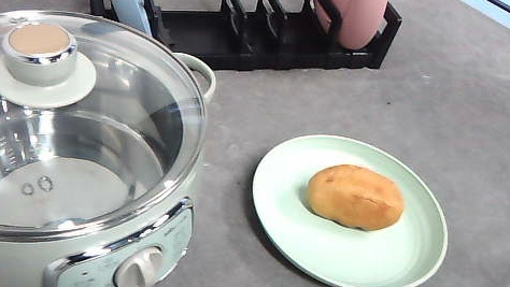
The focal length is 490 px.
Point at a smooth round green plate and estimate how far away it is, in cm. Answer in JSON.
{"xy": [392, 259], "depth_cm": 49.4}
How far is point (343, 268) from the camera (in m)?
0.480
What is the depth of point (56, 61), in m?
0.319
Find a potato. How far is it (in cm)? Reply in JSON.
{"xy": [353, 196], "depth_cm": 48.2}
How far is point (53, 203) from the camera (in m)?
0.434
